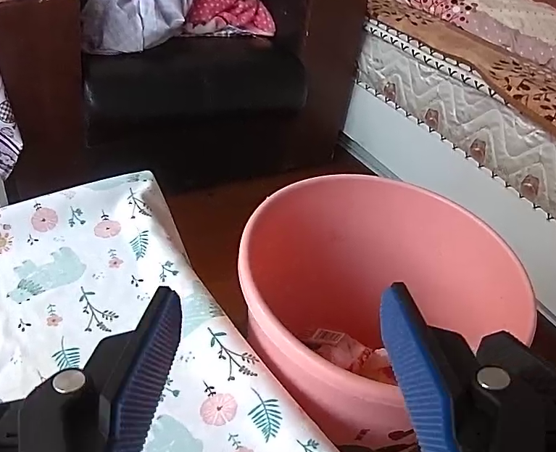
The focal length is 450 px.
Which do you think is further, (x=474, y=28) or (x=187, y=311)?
(x=474, y=28)

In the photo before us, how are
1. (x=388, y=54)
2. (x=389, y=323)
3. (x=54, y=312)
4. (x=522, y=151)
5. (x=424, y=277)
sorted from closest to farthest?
(x=389, y=323), (x=54, y=312), (x=424, y=277), (x=522, y=151), (x=388, y=54)

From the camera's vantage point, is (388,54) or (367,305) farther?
(388,54)

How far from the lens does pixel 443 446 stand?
0.072m

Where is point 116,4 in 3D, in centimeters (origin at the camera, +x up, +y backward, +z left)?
(48.9, -87.0, 36.9)

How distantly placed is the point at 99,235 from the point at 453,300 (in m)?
0.312

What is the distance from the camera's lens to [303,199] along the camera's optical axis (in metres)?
0.369

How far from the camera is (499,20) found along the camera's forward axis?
1.024 meters

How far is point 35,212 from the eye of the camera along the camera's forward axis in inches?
12.98

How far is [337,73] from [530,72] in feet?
1.686

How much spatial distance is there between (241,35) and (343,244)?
35.34 inches

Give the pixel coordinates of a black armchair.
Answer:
[185, 67]

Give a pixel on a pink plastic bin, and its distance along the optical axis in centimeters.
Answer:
[470, 271], 36.7 centimeters

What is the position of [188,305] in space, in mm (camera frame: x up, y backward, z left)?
(-54, -297, 60)

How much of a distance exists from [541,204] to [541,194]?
21 millimetres

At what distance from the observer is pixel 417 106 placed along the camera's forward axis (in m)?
1.051

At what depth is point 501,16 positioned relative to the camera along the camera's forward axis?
1.031 metres

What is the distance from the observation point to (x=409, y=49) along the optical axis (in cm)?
101.3

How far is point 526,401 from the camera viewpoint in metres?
0.070
